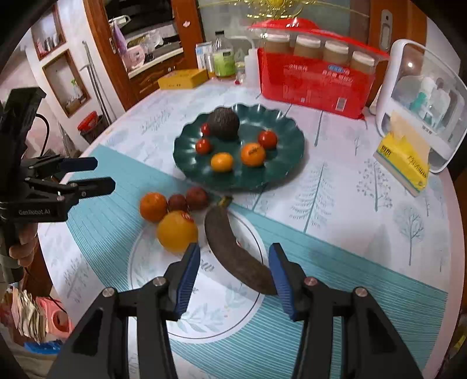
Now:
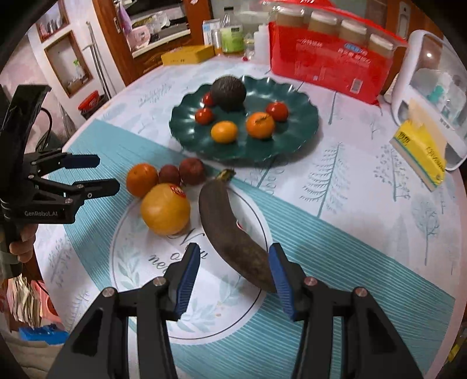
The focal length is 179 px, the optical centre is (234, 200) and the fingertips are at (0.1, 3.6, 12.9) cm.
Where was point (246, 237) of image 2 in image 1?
[245, 252]
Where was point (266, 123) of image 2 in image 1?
[258, 154]
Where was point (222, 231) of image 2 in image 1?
[225, 246]
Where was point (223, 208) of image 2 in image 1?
[225, 227]
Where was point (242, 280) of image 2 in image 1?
[243, 286]
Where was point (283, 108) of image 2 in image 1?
[272, 136]
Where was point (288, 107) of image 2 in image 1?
[277, 134]
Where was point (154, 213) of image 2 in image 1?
[169, 236]
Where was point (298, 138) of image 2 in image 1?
[286, 163]
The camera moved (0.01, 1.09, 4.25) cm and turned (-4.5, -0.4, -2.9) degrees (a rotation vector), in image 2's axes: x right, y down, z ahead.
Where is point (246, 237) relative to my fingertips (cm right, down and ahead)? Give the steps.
Same point in image 1: (245, 252)
Lens distortion: small
With the camera's turn undone = (245, 252) rotated by (4.5, 0.4, 2.9) degrees = (244, 238)
Disparity in x = 244 - 246 = -2 px, too small to triangulate
Depth ≈ 15.8 cm
Right of the camera = (x - centre x) * depth / focal length = (246 - 234) * 15.8 / 179 = 1.1 cm
Down from the camera = (y - centre y) * depth / focal length = (237 - 200) * 15.8 / 179 = 3.3 cm
From the fingertips = (right, down, depth) - fingertips = (1.1, 3.3, 15.8) - (0.1, 3.6, 12.9) = (1.0, -0.3, 2.9) cm
Between the fingers? no
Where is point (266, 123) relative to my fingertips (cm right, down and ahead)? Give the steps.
Same point in image 1: (258, 154)
Lens distortion: too large to triangulate
Depth ≈ 21.7 cm
Right of the camera ≈ 4.2 cm
Down from the camera ≈ -10.1 cm
From the fingertips = (right, down, depth) - fingertips = (4.2, -10.1, 21.7) - (0.1, 3.6, 12.9) = (4.1, -13.7, 8.8) cm
Between the fingers? no
